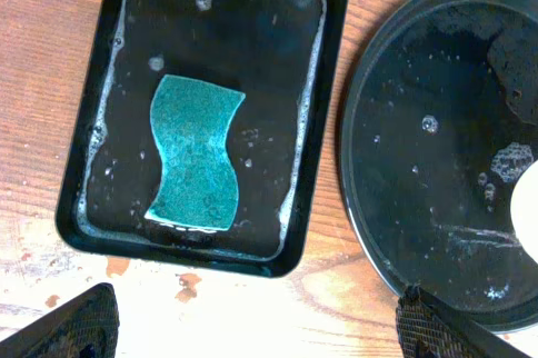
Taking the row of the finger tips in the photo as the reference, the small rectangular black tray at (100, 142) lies above it.
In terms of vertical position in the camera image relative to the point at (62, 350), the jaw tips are further up.
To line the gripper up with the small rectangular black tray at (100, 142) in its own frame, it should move 0.126 m left and 0.030 m down.
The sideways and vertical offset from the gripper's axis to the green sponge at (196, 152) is 0.052 m left and 0.042 m down.
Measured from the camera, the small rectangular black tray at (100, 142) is 0.287 m away.
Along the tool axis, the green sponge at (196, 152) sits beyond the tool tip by 0.208 m.
